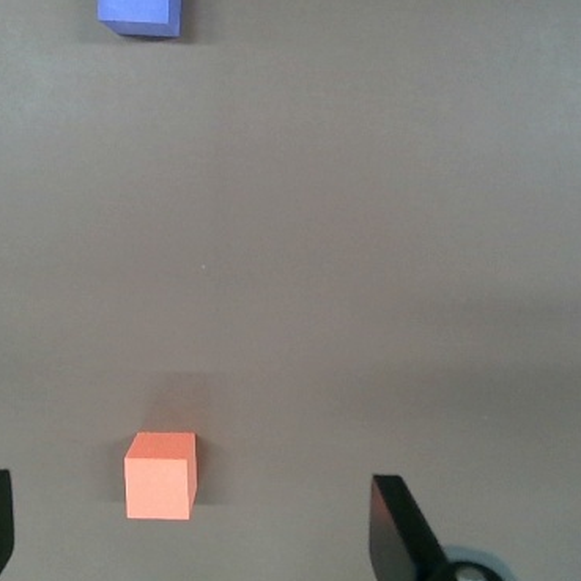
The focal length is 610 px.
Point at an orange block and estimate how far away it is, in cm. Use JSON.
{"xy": [161, 466], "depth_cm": 58.0}
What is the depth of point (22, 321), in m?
0.618
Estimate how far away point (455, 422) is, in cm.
61.6
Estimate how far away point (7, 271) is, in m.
0.608
